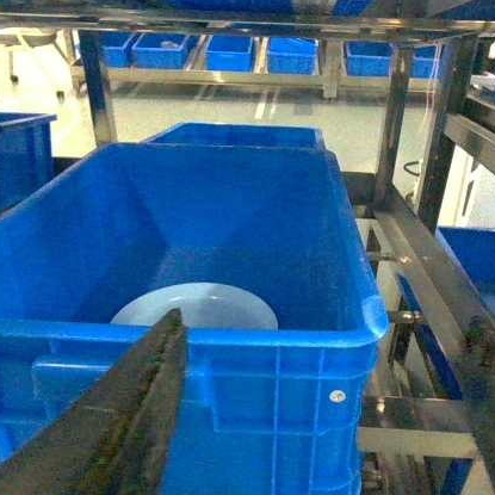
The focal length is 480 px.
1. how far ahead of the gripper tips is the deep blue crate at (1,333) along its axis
12.7cm
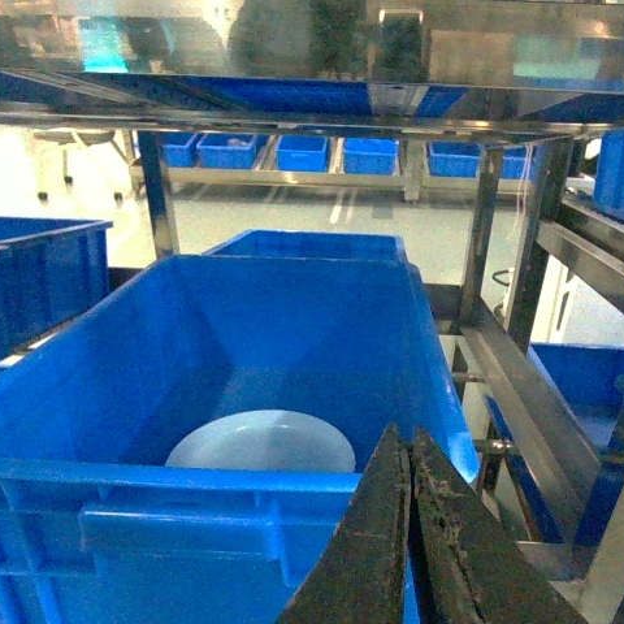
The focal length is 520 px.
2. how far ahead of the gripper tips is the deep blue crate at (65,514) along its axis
11.1cm
